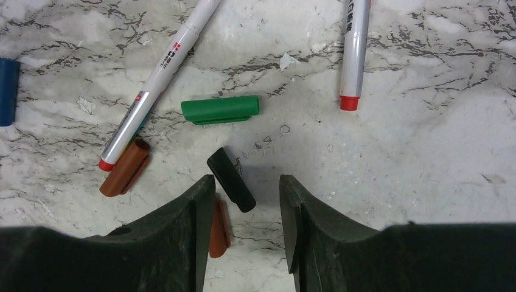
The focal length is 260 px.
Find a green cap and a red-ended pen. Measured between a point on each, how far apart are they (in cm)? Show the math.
Green cap: at (226, 109), depth ≈ 14.3 cm
Red-ended pen: at (348, 100), depth ≈ 13.6 cm
Offset across the image ≈ 6.4 cm
Depth offset = 14.3 - 13.6 = 0.7 cm
Distance = √(offset across the image² + depth offset²) = √(6.4² + 0.7²) = 6.4 cm
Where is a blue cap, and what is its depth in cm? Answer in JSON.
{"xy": [11, 63], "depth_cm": 15.0}
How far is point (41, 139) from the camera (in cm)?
16.8
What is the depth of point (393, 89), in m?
0.141
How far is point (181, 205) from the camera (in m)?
0.097
